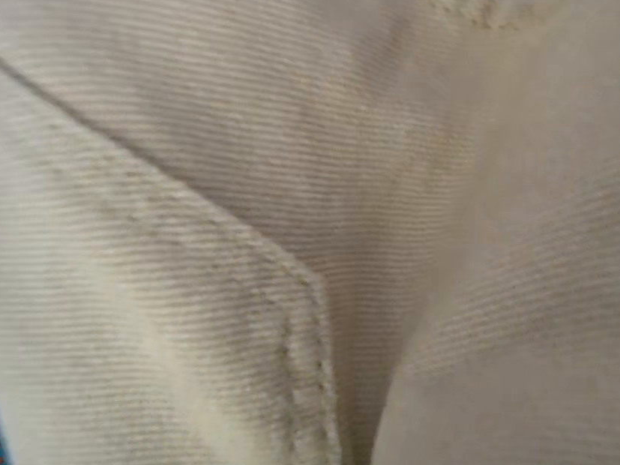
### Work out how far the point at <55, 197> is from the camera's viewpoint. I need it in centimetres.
8.8 cm

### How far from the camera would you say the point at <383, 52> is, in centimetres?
8.9 cm

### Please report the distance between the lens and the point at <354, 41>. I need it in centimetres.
8.8 cm

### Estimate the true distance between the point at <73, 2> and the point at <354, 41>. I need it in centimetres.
4.4 cm

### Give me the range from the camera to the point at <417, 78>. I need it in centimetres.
9.1 cm

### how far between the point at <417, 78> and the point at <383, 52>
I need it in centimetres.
0.8 cm

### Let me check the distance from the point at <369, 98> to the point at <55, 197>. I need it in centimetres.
5.3 cm

